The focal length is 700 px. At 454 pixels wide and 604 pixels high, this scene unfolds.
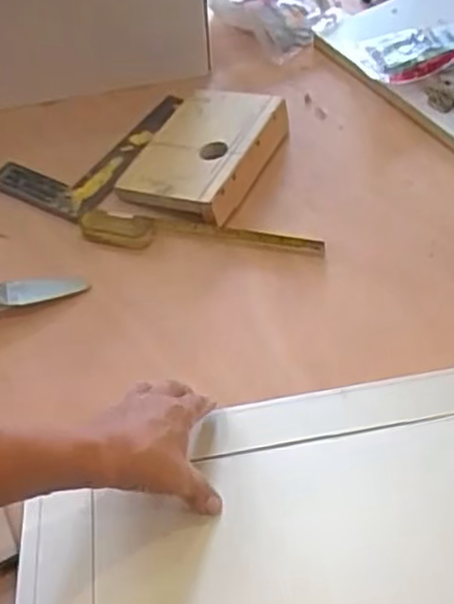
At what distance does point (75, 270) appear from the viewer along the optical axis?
2.604 ft

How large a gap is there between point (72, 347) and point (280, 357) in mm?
212

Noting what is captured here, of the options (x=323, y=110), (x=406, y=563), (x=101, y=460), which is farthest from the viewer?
(x=323, y=110)

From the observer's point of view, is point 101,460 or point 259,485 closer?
point 101,460

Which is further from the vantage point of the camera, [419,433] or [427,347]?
[427,347]

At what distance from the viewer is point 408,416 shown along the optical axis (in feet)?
2.139

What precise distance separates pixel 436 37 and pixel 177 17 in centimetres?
35.0

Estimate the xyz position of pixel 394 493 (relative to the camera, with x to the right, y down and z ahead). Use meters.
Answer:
(0.151, 0.173, 0.615)

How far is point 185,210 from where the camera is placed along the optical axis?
32.18 inches

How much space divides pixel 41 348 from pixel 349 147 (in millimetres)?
465

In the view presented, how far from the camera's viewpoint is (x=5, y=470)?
479 mm

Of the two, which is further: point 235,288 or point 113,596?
point 235,288

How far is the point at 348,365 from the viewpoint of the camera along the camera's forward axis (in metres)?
0.722

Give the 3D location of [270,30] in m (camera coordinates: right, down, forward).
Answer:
(0.067, -0.403, 1.074)

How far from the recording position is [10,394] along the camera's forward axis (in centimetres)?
73.4

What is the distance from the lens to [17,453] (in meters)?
0.480

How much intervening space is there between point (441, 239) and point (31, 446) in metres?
0.531

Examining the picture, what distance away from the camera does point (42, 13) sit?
35.01 inches

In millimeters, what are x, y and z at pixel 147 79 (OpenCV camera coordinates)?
(-105, -298, 981)

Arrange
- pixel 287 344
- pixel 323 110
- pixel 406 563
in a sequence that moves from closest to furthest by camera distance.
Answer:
pixel 406 563, pixel 287 344, pixel 323 110

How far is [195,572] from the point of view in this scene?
0.574 meters

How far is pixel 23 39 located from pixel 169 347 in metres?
0.456

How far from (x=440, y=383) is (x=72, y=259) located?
16.70 inches
